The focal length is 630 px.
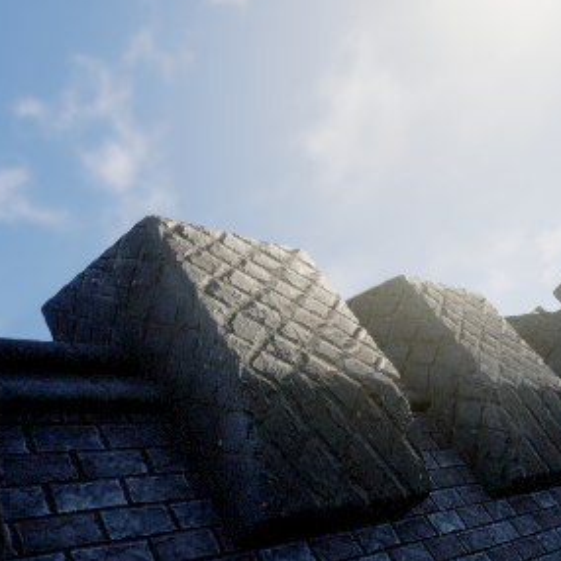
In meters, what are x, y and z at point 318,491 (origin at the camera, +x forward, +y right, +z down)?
(2.88, 0.18, 0.99)

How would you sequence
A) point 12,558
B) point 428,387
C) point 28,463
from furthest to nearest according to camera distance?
point 428,387 → point 28,463 → point 12,558

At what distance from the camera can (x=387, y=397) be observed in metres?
3.64

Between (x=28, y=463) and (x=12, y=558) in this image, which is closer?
(x=12, y=558)

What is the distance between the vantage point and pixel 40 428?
8.30 ft

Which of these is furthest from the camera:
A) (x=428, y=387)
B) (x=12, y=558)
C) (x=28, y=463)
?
(x=428, y=387)

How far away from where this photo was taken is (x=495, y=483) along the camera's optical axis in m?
4.53

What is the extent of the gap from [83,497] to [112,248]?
5.50 ft

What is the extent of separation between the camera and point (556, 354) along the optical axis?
7.37 metres

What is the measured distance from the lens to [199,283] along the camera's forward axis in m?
3.24

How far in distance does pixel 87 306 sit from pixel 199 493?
152cm

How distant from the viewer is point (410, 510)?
380 cm

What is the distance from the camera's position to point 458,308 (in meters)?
5.51

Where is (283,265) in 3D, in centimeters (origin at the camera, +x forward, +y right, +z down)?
(405, -1, -6)

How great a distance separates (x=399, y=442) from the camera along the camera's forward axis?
11.6 ft

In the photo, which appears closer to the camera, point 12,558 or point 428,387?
point 12,558

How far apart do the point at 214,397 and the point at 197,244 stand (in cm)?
100

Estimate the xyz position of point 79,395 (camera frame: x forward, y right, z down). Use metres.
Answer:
(2.71, -0.92, 0.52)

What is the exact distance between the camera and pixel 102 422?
279 centimetres

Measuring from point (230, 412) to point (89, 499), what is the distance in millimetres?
760

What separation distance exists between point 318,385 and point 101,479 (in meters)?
1.23

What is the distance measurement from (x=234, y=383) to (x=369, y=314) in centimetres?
277
